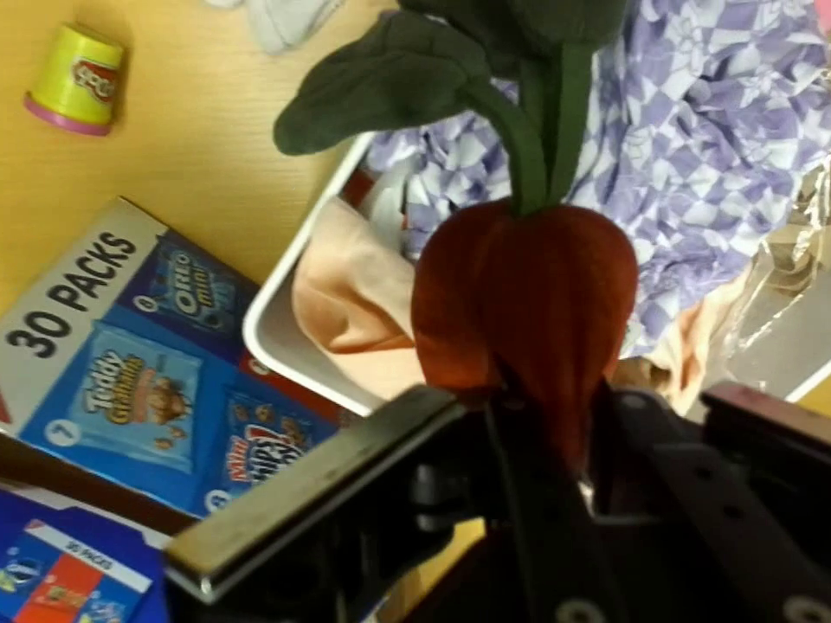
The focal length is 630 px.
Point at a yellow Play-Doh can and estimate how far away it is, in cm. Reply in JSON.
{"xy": [69, 98], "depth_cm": 38.2}
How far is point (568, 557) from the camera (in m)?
0.078
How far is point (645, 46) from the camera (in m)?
0.278
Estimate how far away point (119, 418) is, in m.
0.318
